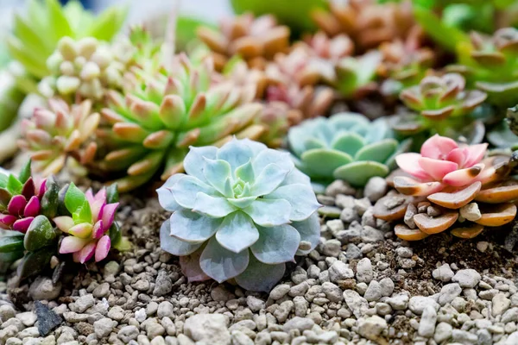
**Planning a pinch grasp: is the small stone located at (46,318) narrower than the 0.02 m finger gap?
A. No
B. Yes**
B

**If I'm looking through this camera, how far away is the teal rosette succulent located at (238,215)?
A. 0.633 m
B. 0.111 m
C. 0.354 m
D. 0.198 m**
C

**Give the true size of the echeveria rosette located at (171,120) along its longest axis.
A. 0.054 m
B. 0.080 m**
B

**Looking at the picture, what's the actual width of the pink-tipped succulent located at (60,134)?
A. 0.039 m
B. 0.082 m**
A

**In the actual world, the small pink succulent cluster located at (442,166) is how far from the teal rosette succulent located at (238,215)?
A. 0.414 m
B. 0.043 m
C. 0.092 m
D. 0.195 m**
C

**I'm curious how wide the teal rosette succulent located at (238,215) is.
A. 0.036 m
B. 0.067 m**
B

